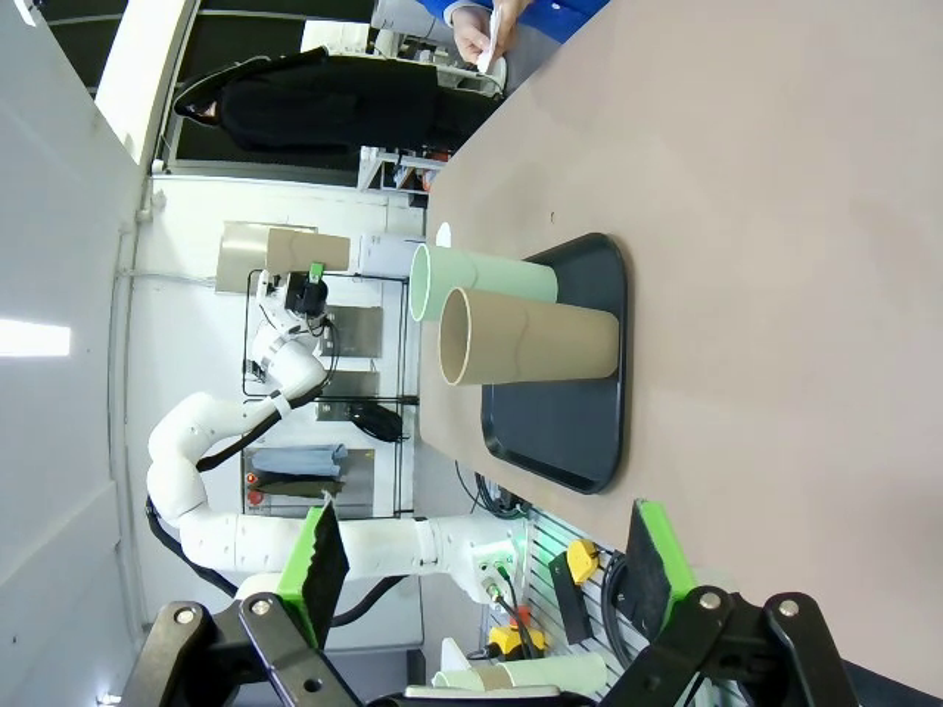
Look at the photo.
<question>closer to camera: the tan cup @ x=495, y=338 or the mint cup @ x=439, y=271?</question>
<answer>The tan cup.</answer>
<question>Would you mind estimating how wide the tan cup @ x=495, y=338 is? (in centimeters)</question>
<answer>About 7cm.</answer>
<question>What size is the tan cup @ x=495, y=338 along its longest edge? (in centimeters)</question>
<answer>About 17cm.</answer>
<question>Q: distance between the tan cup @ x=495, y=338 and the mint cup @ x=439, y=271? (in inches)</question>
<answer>About 6in.</answer>
